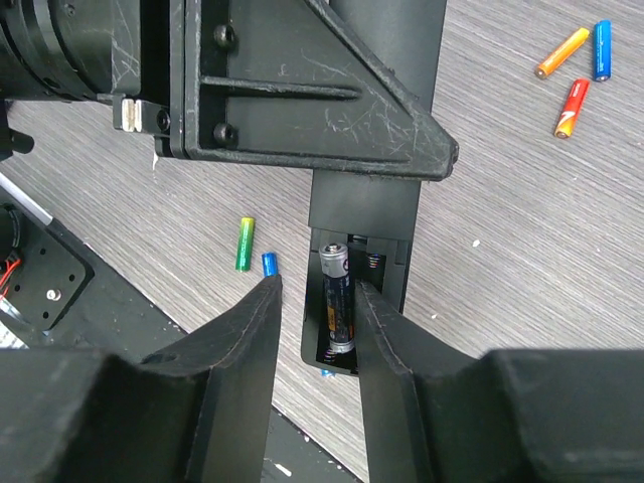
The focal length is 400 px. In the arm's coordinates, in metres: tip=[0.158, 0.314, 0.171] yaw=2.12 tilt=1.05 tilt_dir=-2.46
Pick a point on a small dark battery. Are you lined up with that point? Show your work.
Small dark battery: pixel (334, 256)
Spot straight below the gripper: (316, 288)
Gap right in the picture ≈ 0.010 m
Gap up in the picture ≈ 0.010 m
Picture right, in the arm's axes = (cos(yaw), sin(yaw)) = (cos(2.12), sin(2.12)) = (-0.522, 0.853)
Picture up, in the arm's axes = (-sin(yaw), cos(yaw)) = (-0.853, -0.522)
Move = gap right × picture right + gap up × picture up = 0.010 × (-0.522, 0.853) + 0.010 × (-0.853, -0.522) = (-0.014, 0.003) m
Goal = tip + move = (0.158, 0.314) + (-0.014, 0.003) = (0.144, 0.317) m
Length of the move = √((-0.014)² + 0.003²) = 0.014 m
Lined up (within 0.02 m)? 0.014 < 0.02, so yes
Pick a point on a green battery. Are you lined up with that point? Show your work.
Green battery: pixel (247, 230)
Spot straight below the gripper: (316, 288)
Gap right in the picture ≈ -0.091 m
Gap up in the picture ≈ 0.051 m
Picture right, in the arm's axes = (cos(yaw), sin(yaw)) = (cos(2.12), sin(2.12)) = (-0.522, 0.853)
Picture up, in the arm's axes = (-sin(yaw), cos(yaw)) = (-0.853, -0.522)
Move = gap right × picture right + gap up × picture up = -0.091 × (-0.522, 0.853) + 0.051 × (-0.853, -0.522) = (0.004, -0.104) m
Goal = tip + move = (0.158, 0.314) + (0.004, -0.104) = (0.162, 0.210) m
Length of the move = √(0.004² + (-0.104)²) = 0.104 m
Lined up (within 0.02 m)? 0.104 ≥ 0.02, so no
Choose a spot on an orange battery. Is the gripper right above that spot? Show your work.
Orange battery: pixel (576, 40)
Spot straight below the gripper: (316, 288)
Gap right in the picture ≈ 0.158 m
Gap up in the picture ≈ 0.183 m
Picture right, in the arm's axes = (cos(yaw), sin(yaw)) = (cos(2.12), sin(2.12)) = (-0.522, 0.853)
Picture up, in the arm's axes = (-sin(yaw), cos(yaw)) = (-0.853, -0.522)
Move = gap right × picture right + gap up × picture up = 0.158 × (-0.522, 0.853) + 0.183 × (-0.853, -0.522) = (-0.239, 0.039) m
Goal = tip + move = (0.158, 0.314) + (-0.239, 0.039) = (-0.081, 0.353) m
Length of the move = √((-0.239)² + 0.039²) = 0.242 m
Lined up (within 0.02 m)? 0.242 ≥ 0.02, so no
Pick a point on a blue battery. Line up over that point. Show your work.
Blue battery: pixel (602, 29)
Spot straight below the gripper: (316, 288)
Gap right in the picture ≈ 0.175 m
Gap up in the picture ≈ 0.191 m
Picture right, in the arm's axes = (cos(yaw), sin(yaw)) = (cos(2.12), sin(2.12)) = (-0.522, 0.853)
Picture up, in the arm's axes = (-sin(yaw), cos(yaw)) = (-0.853, -0.522)
Move = gap right × picture right + gap up × picture up = 0.175 × (-0.522, 0.853) + 0.191 × (-0.853, -0.522) = (-0.254, 0.050) m
Goal = tip + move = (0.158, 0.314) + (-0.254, 0.050) = (-0.096, 0.364) m
Length of the move = √((-0.254)² + 0.050²) = 0.259 m
Lined up before moving (within 0.02 m)? 0.259 ≥ 0.02, so no
